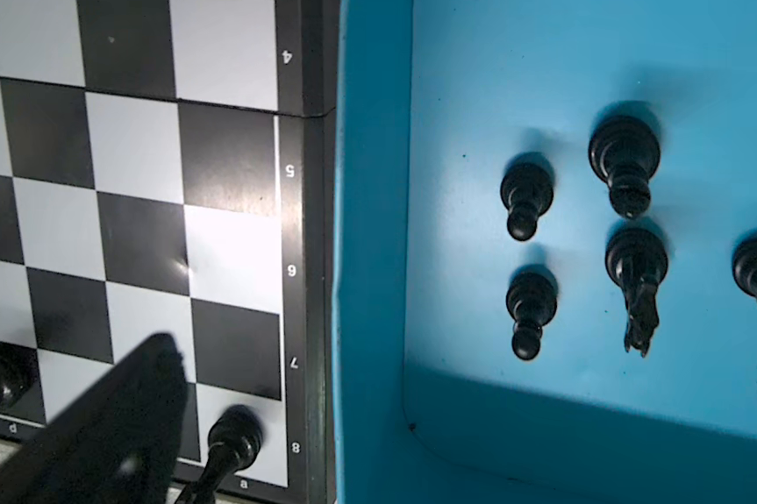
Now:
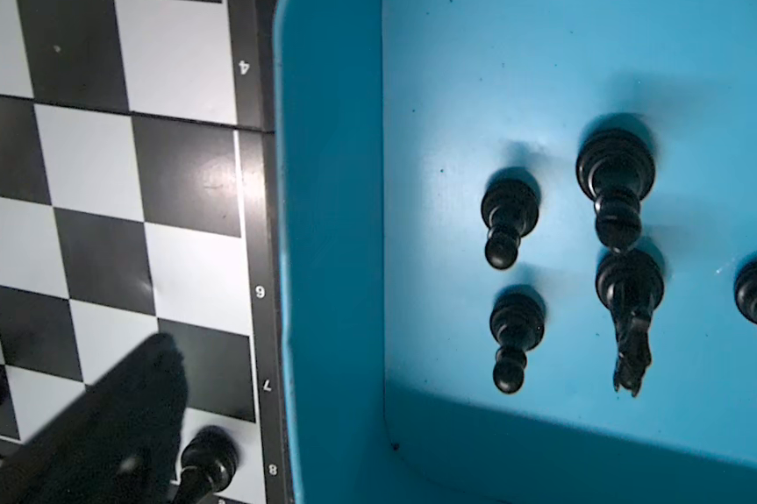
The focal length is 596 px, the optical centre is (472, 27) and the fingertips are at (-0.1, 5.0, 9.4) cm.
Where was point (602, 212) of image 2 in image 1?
[615, 184]
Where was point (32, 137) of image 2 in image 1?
[81, 123]
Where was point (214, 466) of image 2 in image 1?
[241, 443]
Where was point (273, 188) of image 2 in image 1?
[320, 169]
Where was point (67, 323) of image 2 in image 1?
[101, 306]
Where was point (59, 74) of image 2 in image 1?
[111, 63]
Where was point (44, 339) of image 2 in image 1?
[77, 322]
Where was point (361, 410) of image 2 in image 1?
[383, 390]
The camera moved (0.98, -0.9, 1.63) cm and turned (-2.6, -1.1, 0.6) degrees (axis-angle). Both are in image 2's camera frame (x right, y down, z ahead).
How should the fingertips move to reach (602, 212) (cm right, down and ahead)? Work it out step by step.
Match in image 1: (615, 184)
Lens distortion: small
Without the rotation = (615, 184) rotated by (2.6, 1.1, -0.6) degrees = (627, 155)
Parallax in y = 155 - 212 = -57 px
Pixels from centre = 155 - 27 = 128 px
Depth = (focal length × move down - pixels from centre × move ahead) / parallax = (596 × (-0.9) - 128 × 1.63) / (-57) = (-536.4 - 208.64) / (-57) = -745.04 / (-57) = 13.1 cm
Right of the camera ≈ 2.8 cm
Down from the camera ≈ 3.8 cm
From the fingertips = (right, down, depth) - fingertips = (2.8, 3.8, 13.1) - (-0.1, 5.0, 9.4) = (2.9, -1.2, 3.7) cm
Would the fingertips close on that exact spot? no
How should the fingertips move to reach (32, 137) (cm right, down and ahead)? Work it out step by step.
Match in image 1: (81, 123)
Lens distortion: small
Without the rotation = (81, 123) rotated by (2.6, 1.1, -0.6) degrees = (100, 98)
Parallax in x = 100 - 32 = 68 px
Pixels from centre = 100 - 472 = -372 px
Depth = (focal length × move right - pixels from centre × move ahead) / parallax = (596 × 0.98 - (-372) × 1.63) / 68 = (584.08 - (-606.36)) / 68 = 1190.44 / 68 = 17.5 cm
Right of the camera ≈ -13.0 cm
Down from the camera ≈ 3.0 cm
From the fingertips = (right, down, depth) - fingertips = (-13.0, 3.0, 17.5) - (-0.1, 5.0, 9.4) = (-12.9, -2.0, 8.1) cm
Would the fingertips close on that exact spot? no
